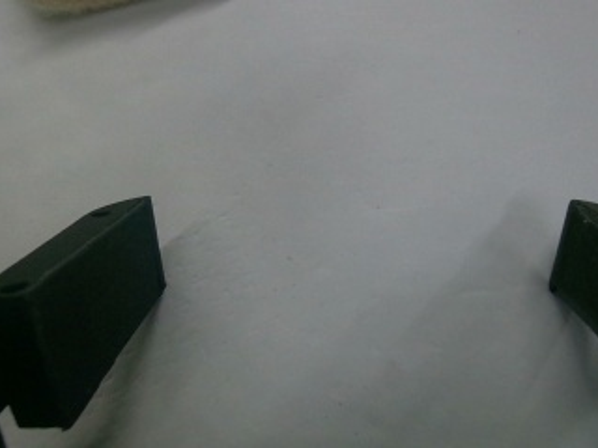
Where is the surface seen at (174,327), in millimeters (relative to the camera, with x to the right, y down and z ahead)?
(-28, 23, 94)

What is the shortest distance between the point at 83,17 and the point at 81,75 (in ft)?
0.082

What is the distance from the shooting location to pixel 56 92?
0.123 meters

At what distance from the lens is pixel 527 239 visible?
98mm

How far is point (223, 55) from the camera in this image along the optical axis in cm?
12.7

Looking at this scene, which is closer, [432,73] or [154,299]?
[154,299]

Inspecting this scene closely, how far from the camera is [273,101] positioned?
0.119 m

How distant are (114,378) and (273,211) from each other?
51 mm

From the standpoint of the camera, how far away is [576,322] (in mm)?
89

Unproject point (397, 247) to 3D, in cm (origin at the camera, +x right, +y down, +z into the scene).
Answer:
(2.4, 0.6, 9.9)

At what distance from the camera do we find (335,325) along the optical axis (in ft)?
0.301

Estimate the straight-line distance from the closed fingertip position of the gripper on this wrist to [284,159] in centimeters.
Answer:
3.0

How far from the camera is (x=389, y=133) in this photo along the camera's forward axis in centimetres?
11.3

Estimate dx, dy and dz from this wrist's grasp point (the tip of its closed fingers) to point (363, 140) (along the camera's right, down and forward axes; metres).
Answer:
(-0.001, -0.025, 0.002)

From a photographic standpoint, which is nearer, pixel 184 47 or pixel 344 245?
pixel 344 245

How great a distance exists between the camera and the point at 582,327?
0.290 feet

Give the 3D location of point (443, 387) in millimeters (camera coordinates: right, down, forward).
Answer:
(31, 35, 85)

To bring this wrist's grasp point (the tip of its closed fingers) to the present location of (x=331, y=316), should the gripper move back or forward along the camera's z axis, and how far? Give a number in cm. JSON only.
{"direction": "back", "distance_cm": 1.8}

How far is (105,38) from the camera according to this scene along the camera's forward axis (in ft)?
0.432

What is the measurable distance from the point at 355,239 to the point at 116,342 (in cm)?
5.6

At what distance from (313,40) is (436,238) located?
0.075m

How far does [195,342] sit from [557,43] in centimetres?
14.2

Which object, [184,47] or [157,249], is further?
[184,47]

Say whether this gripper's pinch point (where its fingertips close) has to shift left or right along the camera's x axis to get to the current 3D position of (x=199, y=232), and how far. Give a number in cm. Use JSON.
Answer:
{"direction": "left", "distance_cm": 4.3}
